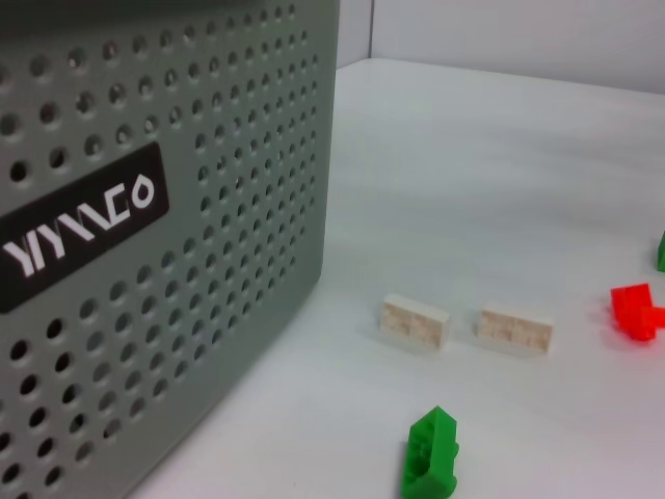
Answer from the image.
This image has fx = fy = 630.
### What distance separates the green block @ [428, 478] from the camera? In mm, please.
202 millimetres

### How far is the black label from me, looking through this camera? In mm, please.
149 millimetres

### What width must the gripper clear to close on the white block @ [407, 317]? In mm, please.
17 millimetres

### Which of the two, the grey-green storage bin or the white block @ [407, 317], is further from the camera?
the white block

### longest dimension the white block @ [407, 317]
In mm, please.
31 millimetres

